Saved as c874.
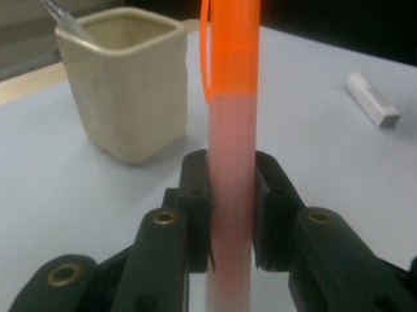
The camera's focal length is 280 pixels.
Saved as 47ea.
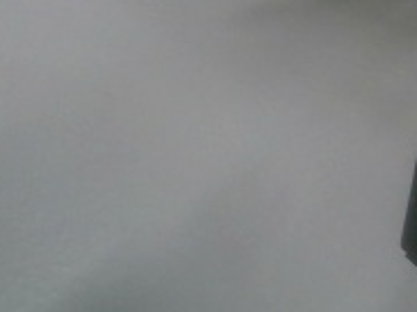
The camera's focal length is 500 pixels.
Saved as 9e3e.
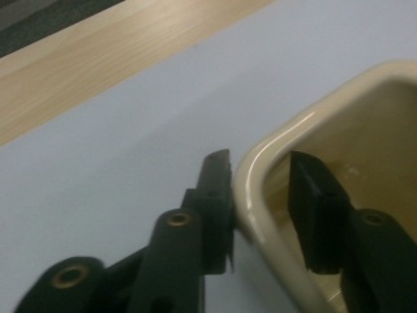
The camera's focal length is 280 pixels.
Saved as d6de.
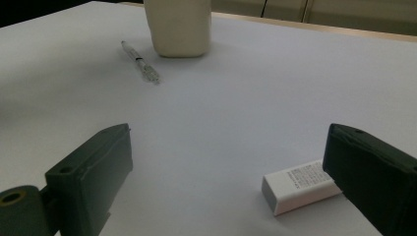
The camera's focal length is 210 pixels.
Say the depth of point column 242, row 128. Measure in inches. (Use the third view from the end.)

Close to 7.4 inches.

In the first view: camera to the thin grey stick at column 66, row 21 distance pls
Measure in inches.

The thin grey stick at column 66, row 21 sits about 7.9 inches away.

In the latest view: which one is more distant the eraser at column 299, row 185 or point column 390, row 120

Probably point column 390, row 120.

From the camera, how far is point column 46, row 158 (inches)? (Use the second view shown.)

6.4 inches from the camera.

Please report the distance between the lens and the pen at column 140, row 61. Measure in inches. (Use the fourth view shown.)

I'd say 11.5 inches.

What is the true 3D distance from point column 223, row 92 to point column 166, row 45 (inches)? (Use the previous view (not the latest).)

Somewhere around 3.4 inches.

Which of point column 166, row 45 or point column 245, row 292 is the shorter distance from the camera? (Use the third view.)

Should be point column 245, row 292.

